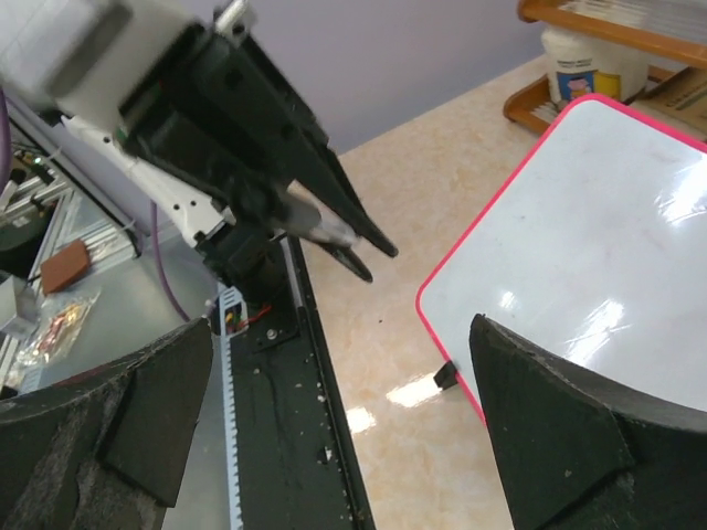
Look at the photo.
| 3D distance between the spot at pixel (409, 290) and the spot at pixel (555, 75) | 14 in |
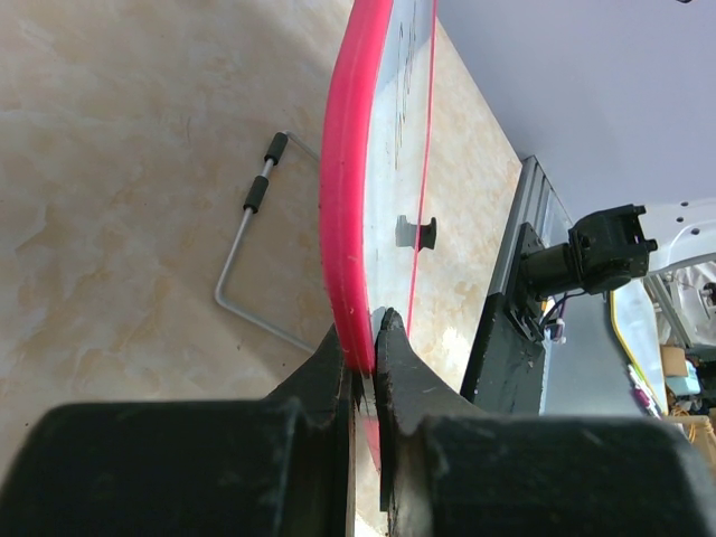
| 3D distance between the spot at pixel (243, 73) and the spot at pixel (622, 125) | 26 in |
